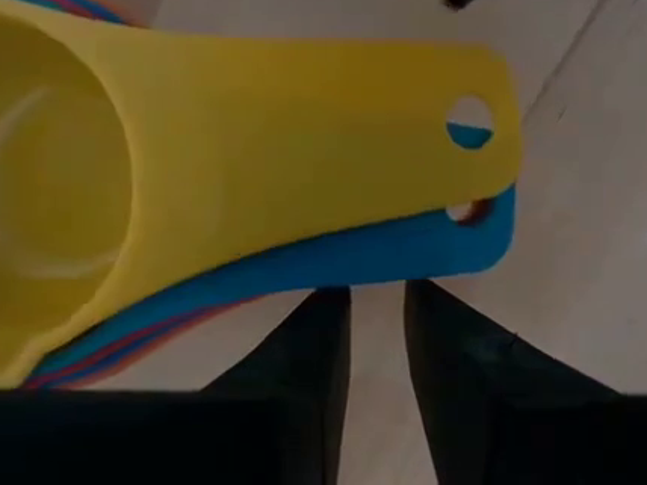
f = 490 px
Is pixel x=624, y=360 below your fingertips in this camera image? yes
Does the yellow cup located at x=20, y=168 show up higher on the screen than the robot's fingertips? yes
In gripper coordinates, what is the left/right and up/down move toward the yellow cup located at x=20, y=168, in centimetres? 8.0 centimetres left / 2.9 centimetres up
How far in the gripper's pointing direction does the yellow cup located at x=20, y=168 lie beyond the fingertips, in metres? approx. 0.007 metres
